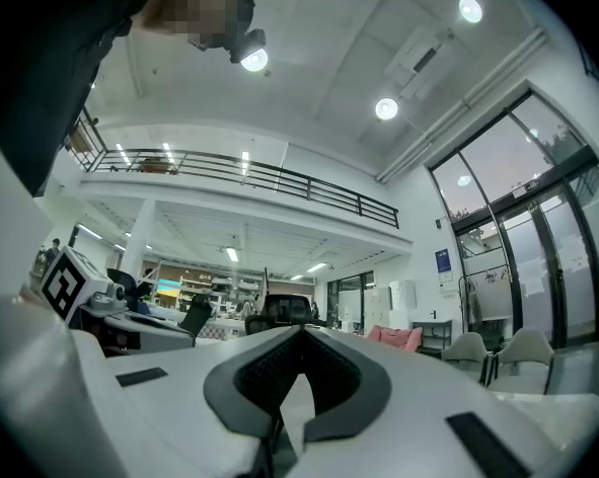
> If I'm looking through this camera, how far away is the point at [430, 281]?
254.3 centimeters
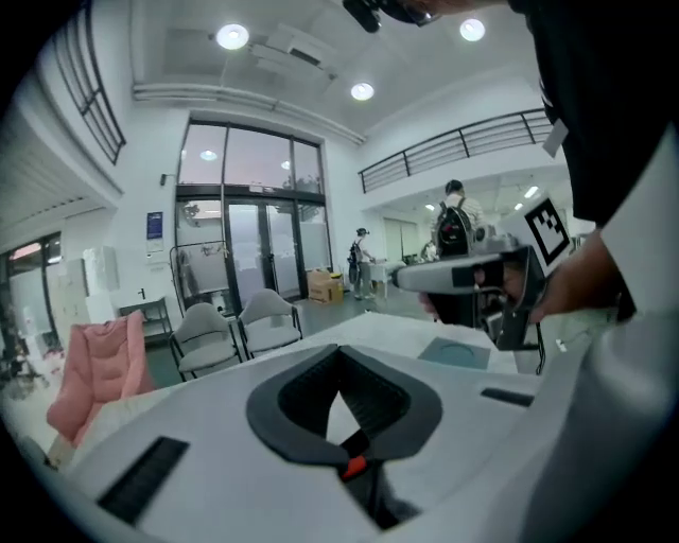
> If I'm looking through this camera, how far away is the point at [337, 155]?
427.3 centimeters
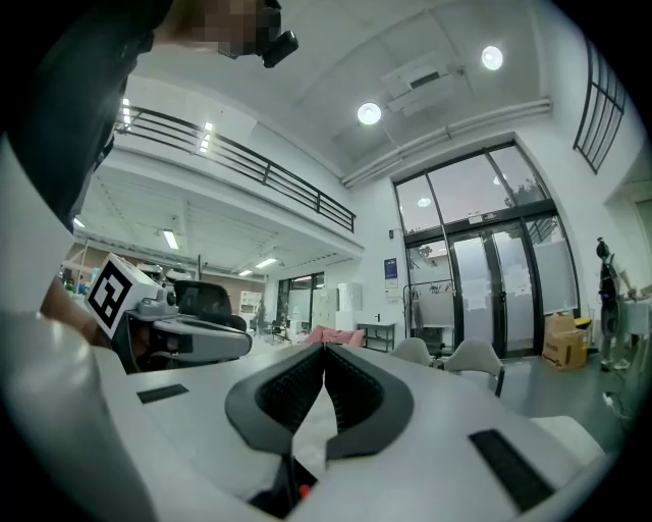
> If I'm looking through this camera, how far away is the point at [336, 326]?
338.7 centimeters
